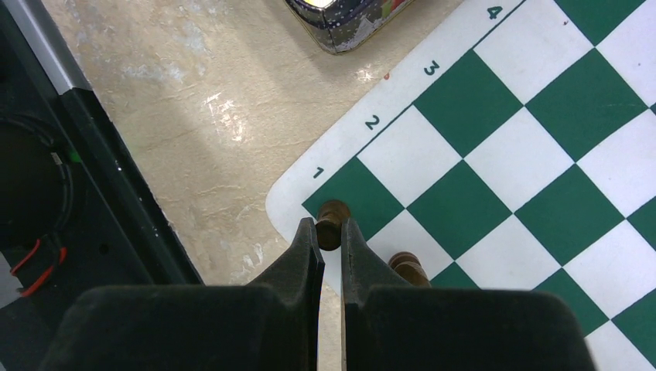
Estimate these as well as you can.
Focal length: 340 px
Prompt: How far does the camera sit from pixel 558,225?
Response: The distance from the camera to pixel 558,225 is 16.4 centimetres.

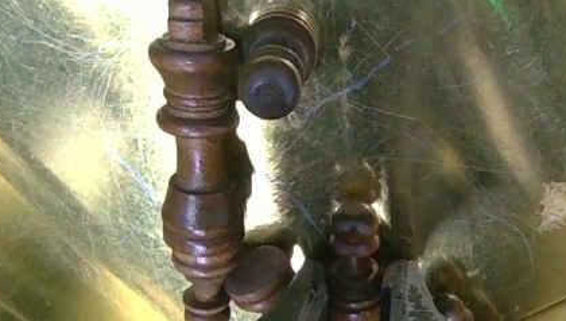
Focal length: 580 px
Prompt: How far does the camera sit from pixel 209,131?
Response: The distance from the camera to pixel 209,131 is 12.1 centimetres.

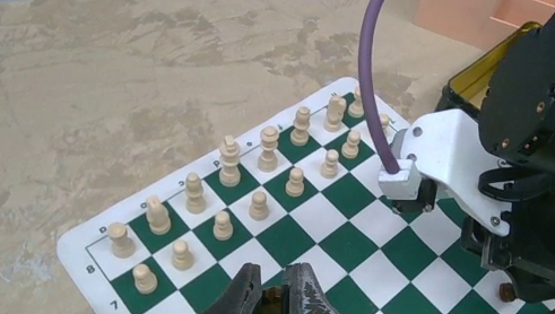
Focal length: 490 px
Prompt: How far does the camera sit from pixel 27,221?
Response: The distance from the camera to pixel 27,221 is 39.8 centimetres.

